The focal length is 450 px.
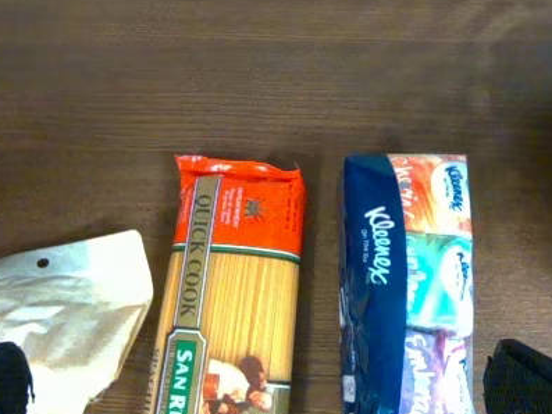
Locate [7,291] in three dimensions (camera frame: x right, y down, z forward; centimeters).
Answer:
(-17.4, 5.4, 28.8)

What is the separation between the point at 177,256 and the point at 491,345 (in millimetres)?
207

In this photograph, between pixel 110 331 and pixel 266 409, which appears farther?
pixel 110 331

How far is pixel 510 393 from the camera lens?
8.9 centimetres

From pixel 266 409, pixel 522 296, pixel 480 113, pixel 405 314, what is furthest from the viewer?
pixel 480 113

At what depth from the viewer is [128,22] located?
402mm

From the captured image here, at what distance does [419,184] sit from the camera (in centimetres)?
26.2

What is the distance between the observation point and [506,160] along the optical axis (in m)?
0.332

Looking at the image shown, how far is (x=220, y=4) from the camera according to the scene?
40.3cm

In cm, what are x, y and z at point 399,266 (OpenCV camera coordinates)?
(6.5, 3.1, 23.9)

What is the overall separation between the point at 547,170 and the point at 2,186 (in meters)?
0.411

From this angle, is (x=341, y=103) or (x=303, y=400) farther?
(x=341, y=103)

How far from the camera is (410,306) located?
231mm

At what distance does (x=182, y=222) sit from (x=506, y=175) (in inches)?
9.16

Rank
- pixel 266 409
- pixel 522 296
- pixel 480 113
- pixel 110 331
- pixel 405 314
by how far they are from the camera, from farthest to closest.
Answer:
pixel 480 113
pixel 522 296
pixel 110 331
pixel 266 409
pixel 405 314

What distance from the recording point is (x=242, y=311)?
0.270m

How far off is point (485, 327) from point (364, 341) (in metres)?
0.103

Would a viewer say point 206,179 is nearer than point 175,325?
No

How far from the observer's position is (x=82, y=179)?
1.134 feet

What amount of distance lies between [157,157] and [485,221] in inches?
9.65

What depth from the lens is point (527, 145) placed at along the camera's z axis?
0.336m

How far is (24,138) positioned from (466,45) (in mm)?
370

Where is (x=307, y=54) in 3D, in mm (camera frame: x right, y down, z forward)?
(27, -127, 377)
